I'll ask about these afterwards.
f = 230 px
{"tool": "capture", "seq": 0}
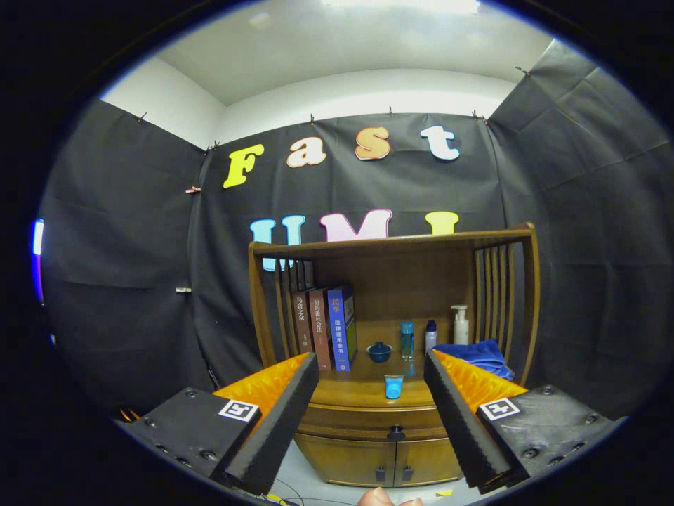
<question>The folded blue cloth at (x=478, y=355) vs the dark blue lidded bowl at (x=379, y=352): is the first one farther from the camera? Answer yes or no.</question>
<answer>no</answer>
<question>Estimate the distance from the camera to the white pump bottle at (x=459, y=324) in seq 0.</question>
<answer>Estimated at 21.9 inches.</answer>
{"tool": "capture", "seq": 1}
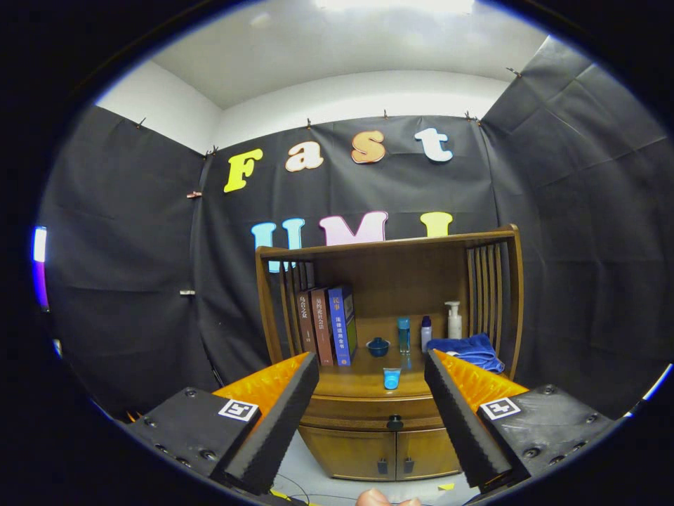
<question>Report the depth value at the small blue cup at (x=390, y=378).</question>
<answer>About 18.1 inches.</answer>
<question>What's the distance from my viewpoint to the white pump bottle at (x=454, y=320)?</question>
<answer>The depth is 23.7 inches.</answer>
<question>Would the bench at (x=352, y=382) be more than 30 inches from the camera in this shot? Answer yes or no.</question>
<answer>no</answer>
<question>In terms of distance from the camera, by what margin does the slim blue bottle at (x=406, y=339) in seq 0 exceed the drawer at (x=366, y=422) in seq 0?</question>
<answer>Depth difference is 9.1 inches.</answer>
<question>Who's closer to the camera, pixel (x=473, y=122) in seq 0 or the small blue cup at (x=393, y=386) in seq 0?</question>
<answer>The small blue cup at (x=393, y=386) in seq 0 is the nearer one.</answer>
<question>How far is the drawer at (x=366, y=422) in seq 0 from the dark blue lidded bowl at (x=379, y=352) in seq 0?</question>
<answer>Roughly 10.0 inches in a straight line.</answer>
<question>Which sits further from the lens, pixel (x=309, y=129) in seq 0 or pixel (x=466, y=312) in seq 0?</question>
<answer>Looks like pixel (x=309, y=129) in seq 0.</answer>
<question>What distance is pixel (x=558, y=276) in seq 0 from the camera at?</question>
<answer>Maybe 24.2 inches.</answer>
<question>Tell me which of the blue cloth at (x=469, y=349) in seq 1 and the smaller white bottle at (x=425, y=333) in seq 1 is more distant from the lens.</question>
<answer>The smaller white bottle is the more distant one.</answer>
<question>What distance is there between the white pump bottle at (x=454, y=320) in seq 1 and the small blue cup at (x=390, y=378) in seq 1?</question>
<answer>Estimated: 11.5 inches.</answer>
